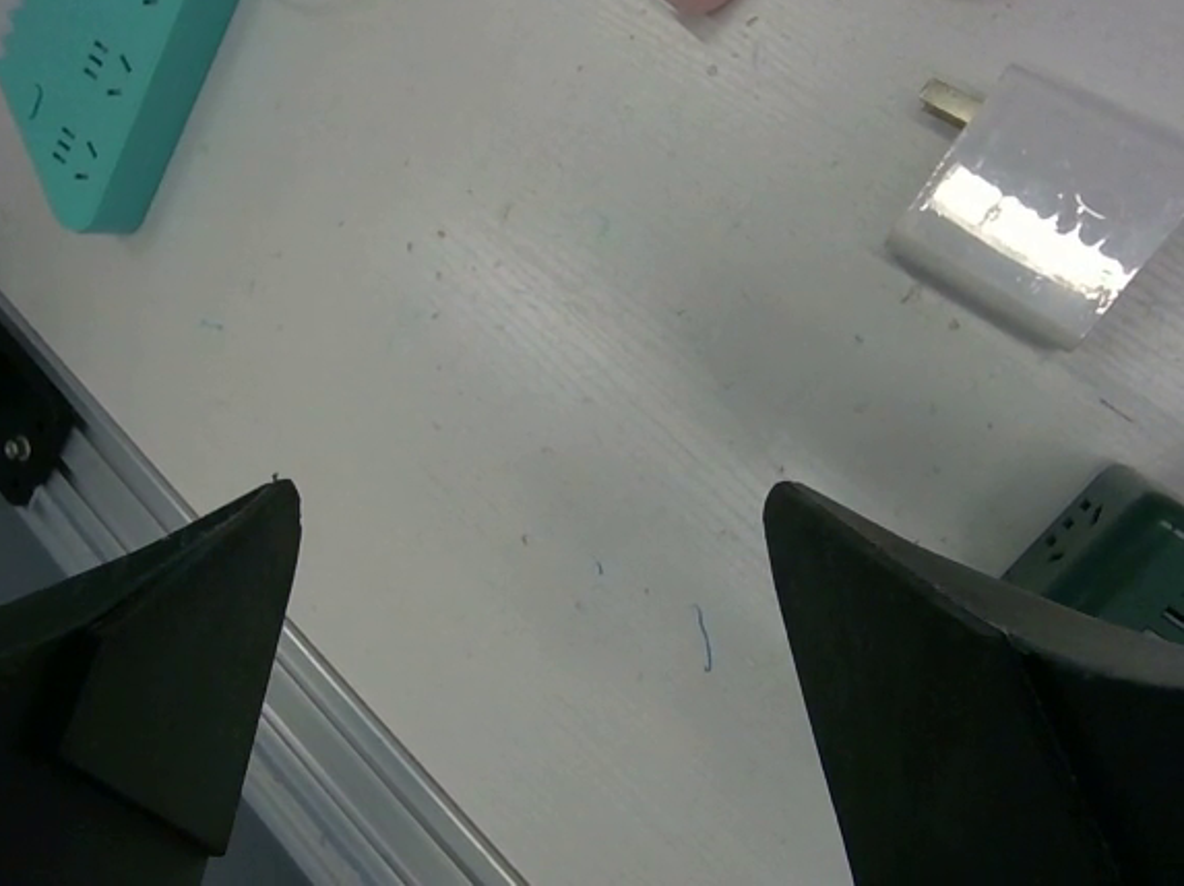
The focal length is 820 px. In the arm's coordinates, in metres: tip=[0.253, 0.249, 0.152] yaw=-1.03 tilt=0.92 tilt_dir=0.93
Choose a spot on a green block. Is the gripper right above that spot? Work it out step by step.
Green block: pixel (1102, 533)
Spot straight below the gripper: (720, 439)
Gap right in the picture ≈ 0.103 m
Gap up in the picture ≈ -0.014 m
Picture right, in the arm's axes = (cos(yaw), sin(yaw)) = (cos(-1.03), sin(-1.03)) = (0.515, -0.857)
Picture up, in the arm's axes = (-sin(yaw), cos(yaw)) = (0.857, 0.515)
Move = gap right × picture right + gap up × picture up = 0.103 × (0.515, -0.857) + (-0.014) × (0.857, 0.515) = (0.041, -0.095) m
Target = tip + move = (0.253, 0.249) + (0.041, -0.095) = (0.294, 0.154) m
Distance to move = √(0.041² + (-0.095)²) = 0.103 m
Lined up (within 0.02 m)? 0.103 ≥ 0.02, so no
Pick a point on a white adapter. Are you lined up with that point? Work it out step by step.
White adapter: pixel (1044, 201)
Spot straight below the gripper: (720, 439)
Gap right in the picture ≈ 0.090 m
Gap up in the picture ≈ 0.067 m
Picture right, in the arm's axes = (cos(yaw), sin(yaw)) = (cos(-1.03), sin(-1.03)) = (0.515, -0.857)
Picture up, in the arm's axes = (-sin(yaw), cos(yaw)) = (0.857, 0.515)
Move = gap right × picture right + gap up × picture up = 0.090 × (0.515, -0.857) + 0.067 × (0.857, 0.515) = (0.104, -0.043) m
Target = tip + move = (0.253, 0.249) + (0.104, -0.043) = (0.357, 0.206) m
Distance to move = √(0.104² + (-0.043)²) = 0.113 m
Lined up (within 0.02 m)? 0.113 ≥ 0.02, so no
